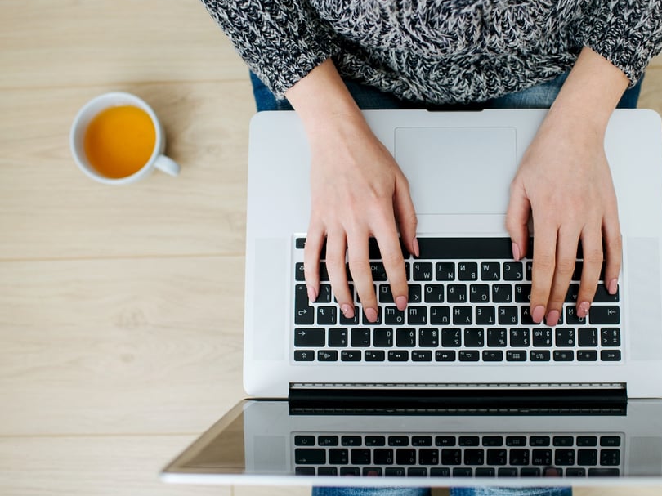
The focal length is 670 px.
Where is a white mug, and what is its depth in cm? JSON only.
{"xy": [92, 113], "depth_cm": 62.4}
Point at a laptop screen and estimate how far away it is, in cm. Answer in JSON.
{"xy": [467, 448], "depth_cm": 40.7}
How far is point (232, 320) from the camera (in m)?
0.652
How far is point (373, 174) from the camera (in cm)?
46.8
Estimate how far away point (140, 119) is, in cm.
63.3
